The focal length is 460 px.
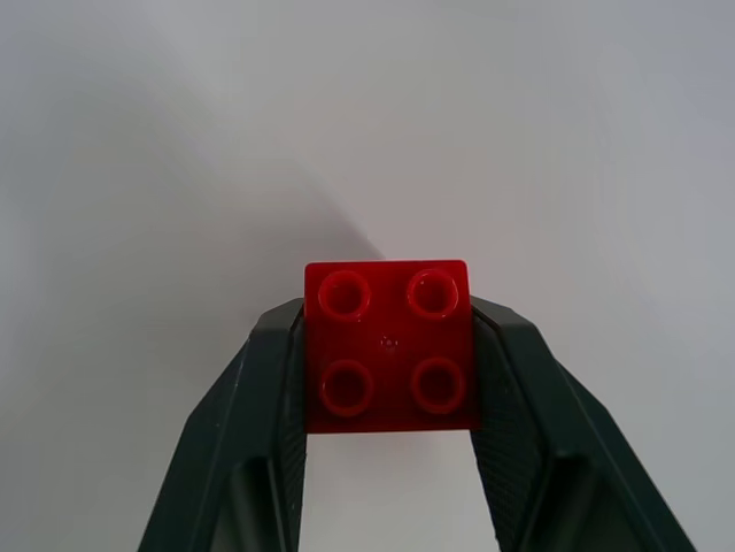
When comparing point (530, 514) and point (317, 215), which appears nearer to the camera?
point (530, 514)

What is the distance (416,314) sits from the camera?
0.268ft

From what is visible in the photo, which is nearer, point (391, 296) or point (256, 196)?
point (391, 296)

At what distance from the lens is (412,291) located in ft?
0.27

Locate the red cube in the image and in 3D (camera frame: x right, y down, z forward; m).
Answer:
[387, 342], at (0.005, 0.013, 0.082)

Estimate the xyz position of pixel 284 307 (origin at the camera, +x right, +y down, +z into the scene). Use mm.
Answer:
(-15, 7, 88)

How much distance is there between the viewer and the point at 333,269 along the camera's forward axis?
8.4cm

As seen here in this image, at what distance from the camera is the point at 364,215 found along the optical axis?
0.14 metres

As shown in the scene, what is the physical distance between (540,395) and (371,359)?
0.097ft

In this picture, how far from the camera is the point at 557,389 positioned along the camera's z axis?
2.49 inches

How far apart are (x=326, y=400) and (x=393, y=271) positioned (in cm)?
2.6

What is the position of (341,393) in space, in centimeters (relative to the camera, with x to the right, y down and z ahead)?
(-0.3, 2.2, 8.0)

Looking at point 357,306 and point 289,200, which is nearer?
point 357,306

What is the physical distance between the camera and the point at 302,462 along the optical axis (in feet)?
0.25

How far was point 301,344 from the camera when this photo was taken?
8.0 cm

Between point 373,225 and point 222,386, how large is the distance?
0.253ft

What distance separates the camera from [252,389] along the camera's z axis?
2.52 inches
